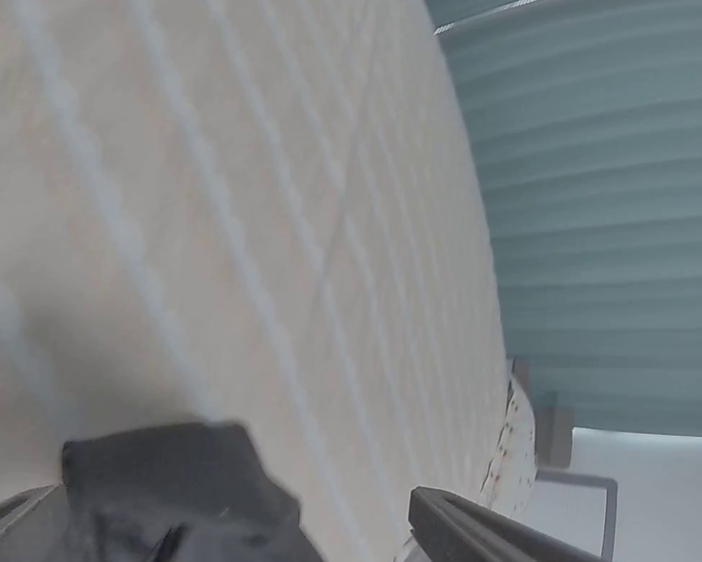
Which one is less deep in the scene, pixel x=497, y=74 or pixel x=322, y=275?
Going with pixel x=322, y=275.

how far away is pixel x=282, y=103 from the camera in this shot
0.302 meters or so.

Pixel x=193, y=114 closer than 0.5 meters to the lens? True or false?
true

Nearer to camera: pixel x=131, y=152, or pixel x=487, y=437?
It looks like pixel x=131, y=152 is nearer.

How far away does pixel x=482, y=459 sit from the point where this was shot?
The depth is 0.937 meters.

